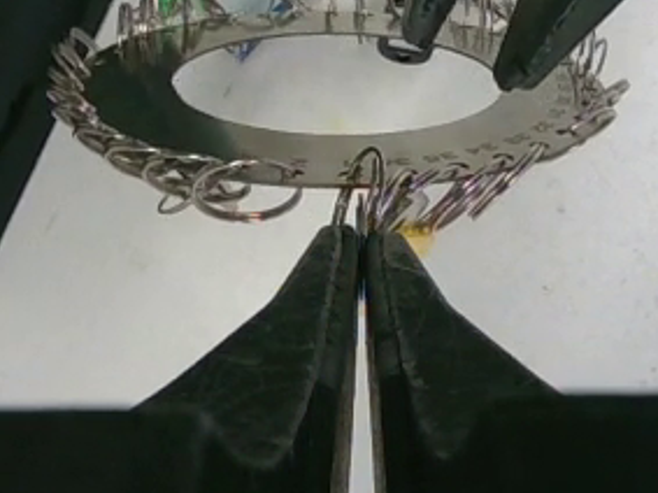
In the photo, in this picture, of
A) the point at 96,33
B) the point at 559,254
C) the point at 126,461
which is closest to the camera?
the point at 126,461

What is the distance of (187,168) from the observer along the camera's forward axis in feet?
0.594

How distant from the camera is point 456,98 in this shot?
0.388 m

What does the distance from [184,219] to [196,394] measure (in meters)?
0.321

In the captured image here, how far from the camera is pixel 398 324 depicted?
0.101m

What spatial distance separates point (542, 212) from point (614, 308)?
6.0 centimetres

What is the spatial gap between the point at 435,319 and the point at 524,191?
0.301m

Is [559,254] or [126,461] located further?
[559,254]

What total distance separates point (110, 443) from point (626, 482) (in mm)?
18

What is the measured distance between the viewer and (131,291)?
41.5 centimetres

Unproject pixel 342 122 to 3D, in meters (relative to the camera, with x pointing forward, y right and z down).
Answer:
(0.391, 0.006, -0.054)

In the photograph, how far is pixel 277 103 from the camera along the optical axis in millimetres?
391

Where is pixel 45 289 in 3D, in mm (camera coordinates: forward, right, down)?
(415, -125, 18)

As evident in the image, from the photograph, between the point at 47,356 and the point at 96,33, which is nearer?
the point at 96,33

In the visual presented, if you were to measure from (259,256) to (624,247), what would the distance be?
161mm

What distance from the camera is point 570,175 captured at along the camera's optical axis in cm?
38.8

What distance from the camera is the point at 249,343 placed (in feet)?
0.317

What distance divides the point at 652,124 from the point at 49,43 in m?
0.252

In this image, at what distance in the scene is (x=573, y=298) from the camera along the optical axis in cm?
41.4

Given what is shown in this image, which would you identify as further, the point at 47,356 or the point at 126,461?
the point at 47,356

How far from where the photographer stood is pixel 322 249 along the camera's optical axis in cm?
13.2

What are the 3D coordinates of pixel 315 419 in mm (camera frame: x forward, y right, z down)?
(81, -1, 15)

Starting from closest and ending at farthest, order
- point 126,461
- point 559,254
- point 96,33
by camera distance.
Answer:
point 126,461, point 96,33, point 559,254
